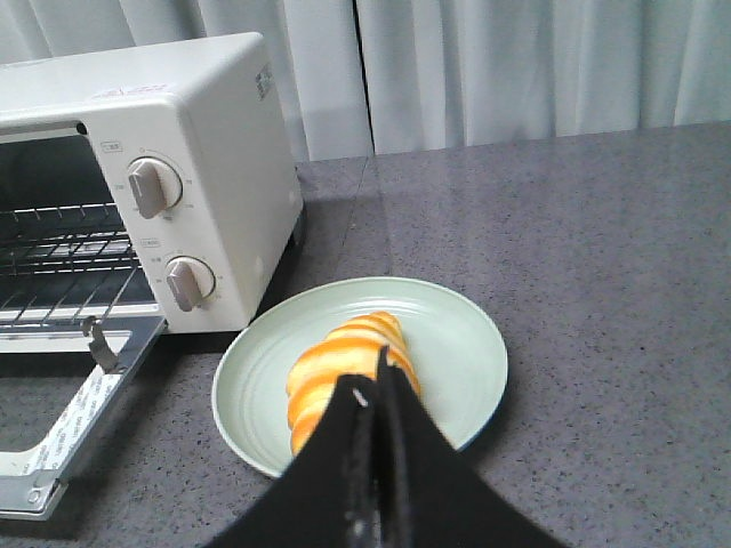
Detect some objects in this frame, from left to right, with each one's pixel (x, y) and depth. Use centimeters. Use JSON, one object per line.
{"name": "white toaster oven", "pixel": [146, 191], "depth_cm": 34.9}
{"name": "yellow croissant", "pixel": [353, 347], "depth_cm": 33.3}
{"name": "light green plate", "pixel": [458, 355], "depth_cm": 39.7}

